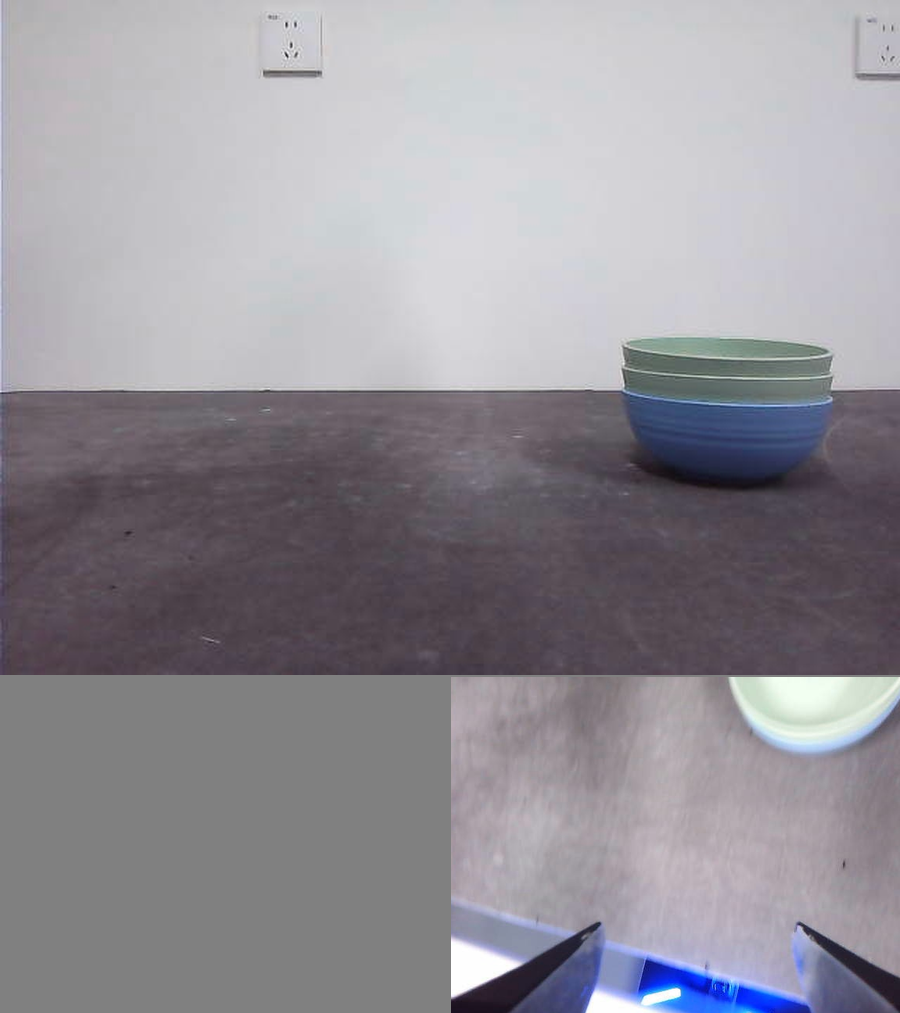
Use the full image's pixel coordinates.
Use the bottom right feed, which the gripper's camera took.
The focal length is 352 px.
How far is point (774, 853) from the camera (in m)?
0.341
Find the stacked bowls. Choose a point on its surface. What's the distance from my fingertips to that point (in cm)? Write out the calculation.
Where the fingertips would meet: at (699, 931), depth ≈ 13.4 cm
Stacked bowls: at (819, 708), depth ≈ 33.0 cm
Ahead = object depth − fingertip depth = 33.0 − 13.4 = 19.6 cm
Right of the fingertips ≈ 11.1 cm
Down from the fingertips ≈ -17.0 cm
Distance = √(ahead² + right² + down²) = √(19.6² + 11.1² + (-17.0)²) = 28.2 cm
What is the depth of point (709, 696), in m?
0.387
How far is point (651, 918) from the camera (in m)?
0.377
